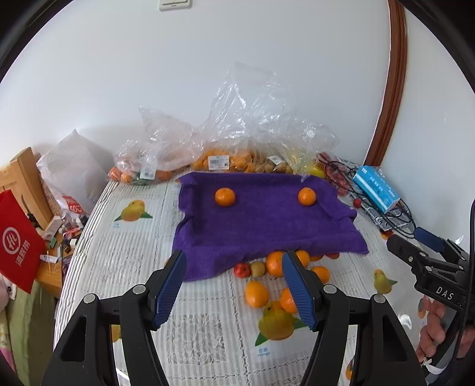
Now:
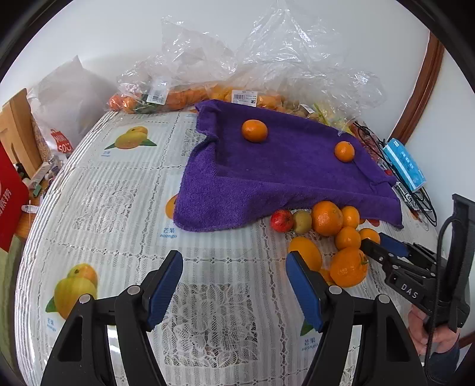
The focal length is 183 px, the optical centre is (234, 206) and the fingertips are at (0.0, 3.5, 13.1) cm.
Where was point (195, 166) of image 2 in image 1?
[179, 238]
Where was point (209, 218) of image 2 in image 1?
[191, 273]
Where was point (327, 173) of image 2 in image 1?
[288, 222]
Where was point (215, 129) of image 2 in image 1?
[192, 205]
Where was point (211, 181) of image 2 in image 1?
[189, 250]
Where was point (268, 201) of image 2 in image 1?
[228, 260]
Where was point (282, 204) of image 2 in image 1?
[240, 259]
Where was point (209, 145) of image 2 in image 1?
[187, 221]
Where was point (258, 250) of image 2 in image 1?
[225, 291]
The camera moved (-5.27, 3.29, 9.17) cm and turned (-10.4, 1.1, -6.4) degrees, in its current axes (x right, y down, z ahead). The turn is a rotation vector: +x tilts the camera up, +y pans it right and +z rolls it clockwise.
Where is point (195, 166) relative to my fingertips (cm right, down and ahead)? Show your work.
Match in image 1: (179, 238)
Lens distortion: too large to triangulate
Depth by eye ≈ 18.9 cm
Right of the camera ≈ -4.2 cm
Down from the camera ≈ -4.3 cm
From the fingertips = (right, down, depth) − fingertips = (-4.2, -4.3, 18.9) − (0.0, 3.5, 13.1) = (-4.2, -7.8, 5.8) cm
Between the fingers? no
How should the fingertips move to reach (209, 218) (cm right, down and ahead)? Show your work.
Match in image 1: (191, 273)
Lens distortion: too large to triangulate
Depth by eye ≈ 17.3 cm
Right of the camera = (x − centre x) × depth / focal length = (209 − 234) × 17.3 / 183 = -2.4 cm
Down from the camera = (y − centre y) × depth / focal length = (218 − 206) × 17.3 / 183 = 1.1 cm
From the fingertips = (right, down, depth) − fingertips = (-2.4, 1.1, 17.3) − (0.0, 3.5, 13.1) = (-2.4, -2.4, 4.2) cm
Between the fingers? no
